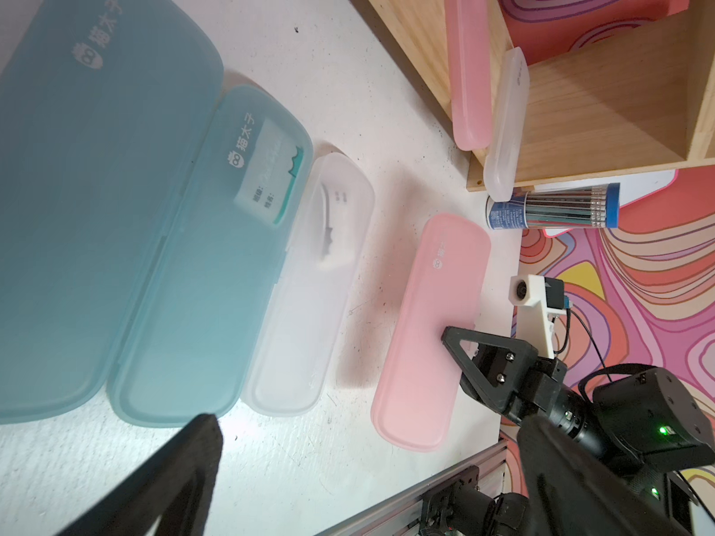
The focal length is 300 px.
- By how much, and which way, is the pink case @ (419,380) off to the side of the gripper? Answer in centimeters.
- Right by 3.9 centimeters.
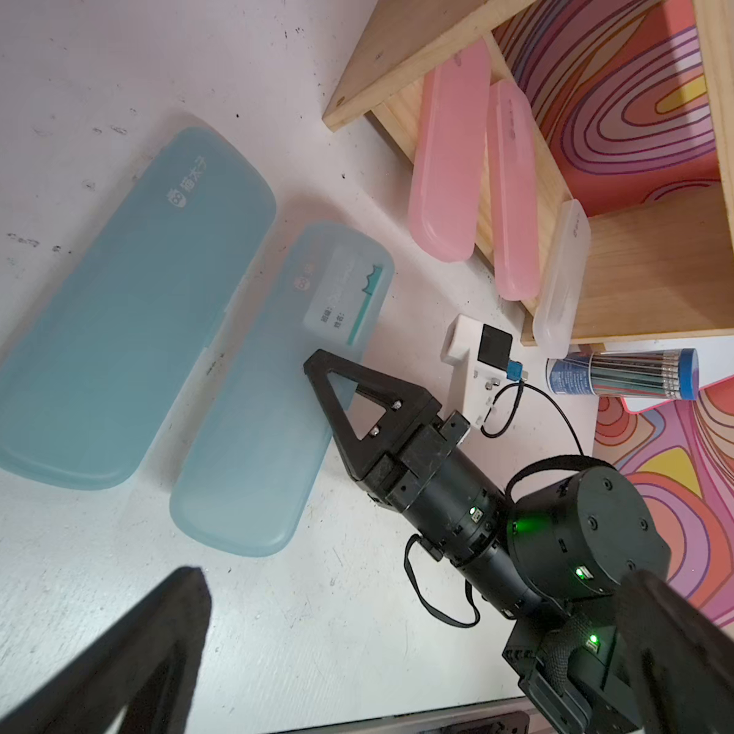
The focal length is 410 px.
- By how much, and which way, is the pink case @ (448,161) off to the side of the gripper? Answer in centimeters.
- Right by 2.1 centimeters.
